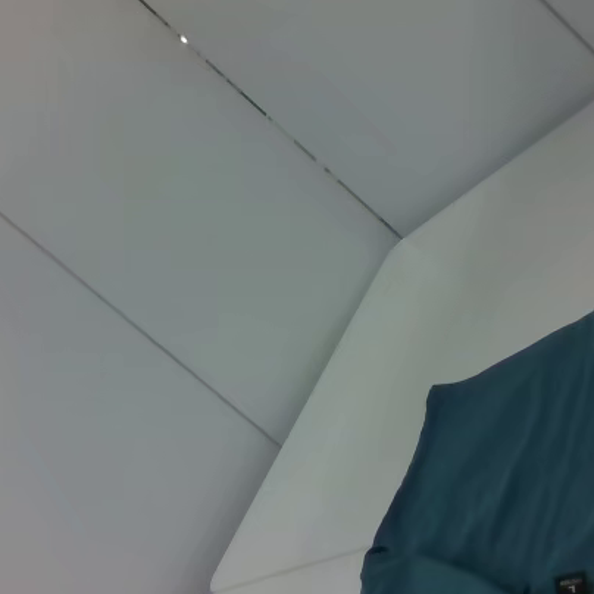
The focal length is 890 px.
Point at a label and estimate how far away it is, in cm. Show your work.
Pixel: (575, 587)
Opposite edges: (556, 591), (590, 582)
Apparent size = sqrt((590 - 556)^2 + (591 - 582)^2) = 35 px
Actual size: about 1.7 cm
Distance from the camera = focal length * actual size / apparent size = 890 * 1.7 / 35 = 43.2 cm
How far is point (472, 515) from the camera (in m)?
0.609
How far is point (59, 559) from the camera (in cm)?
93.4
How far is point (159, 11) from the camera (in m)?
1.179
